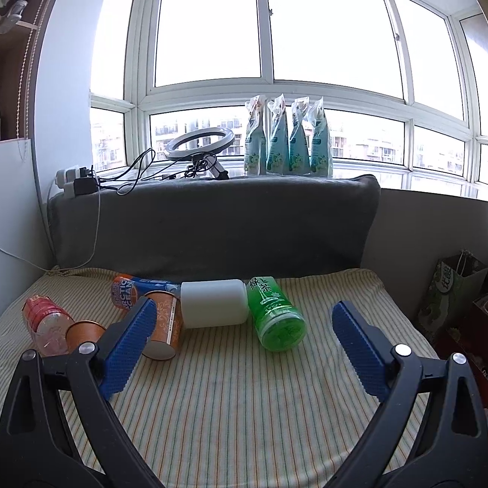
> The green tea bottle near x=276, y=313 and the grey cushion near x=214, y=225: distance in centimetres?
25.1
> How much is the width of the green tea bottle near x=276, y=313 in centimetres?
5.9
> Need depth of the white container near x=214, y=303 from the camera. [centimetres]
31.9
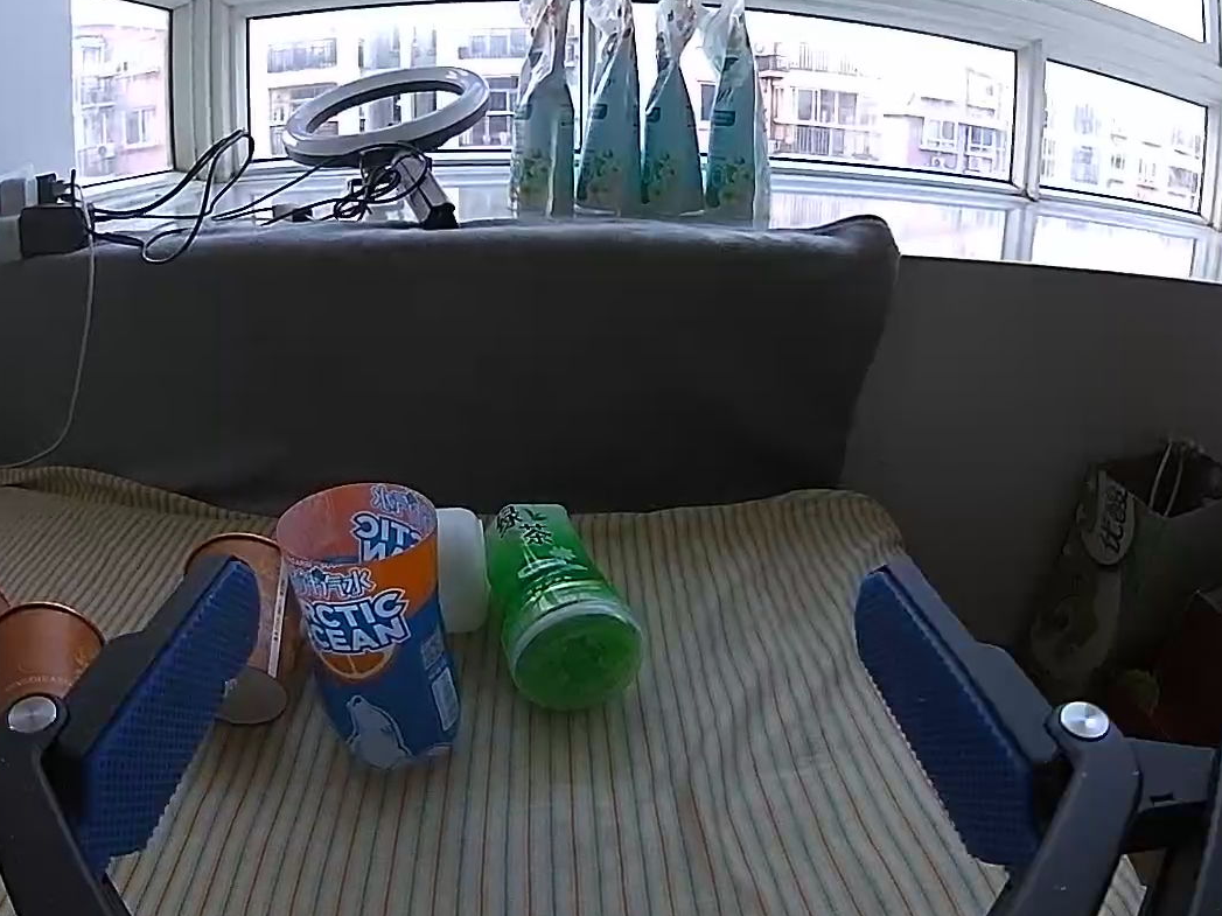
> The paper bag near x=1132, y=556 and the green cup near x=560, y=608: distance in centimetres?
56.0
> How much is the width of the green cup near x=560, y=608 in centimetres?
6.0
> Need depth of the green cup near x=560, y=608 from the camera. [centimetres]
31.7
